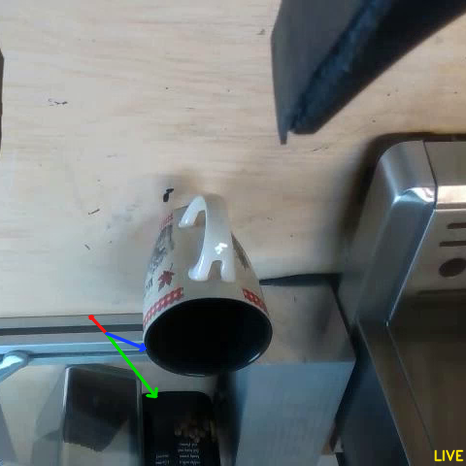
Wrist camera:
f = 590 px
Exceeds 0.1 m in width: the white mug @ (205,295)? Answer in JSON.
{"value": false}
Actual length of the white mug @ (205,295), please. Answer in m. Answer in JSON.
{"value_m": 0.120}
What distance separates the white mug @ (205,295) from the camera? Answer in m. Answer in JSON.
{"value_m": 0.345}
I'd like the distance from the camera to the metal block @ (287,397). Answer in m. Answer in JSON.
{"value_m": 0.458}
